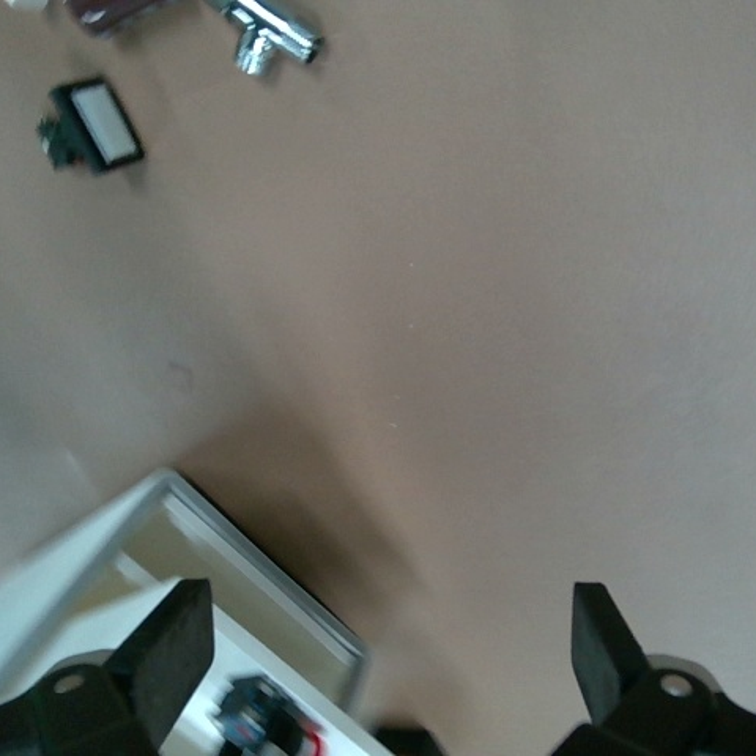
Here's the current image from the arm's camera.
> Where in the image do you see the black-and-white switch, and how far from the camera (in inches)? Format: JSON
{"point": [92, 125], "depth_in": 13.9}
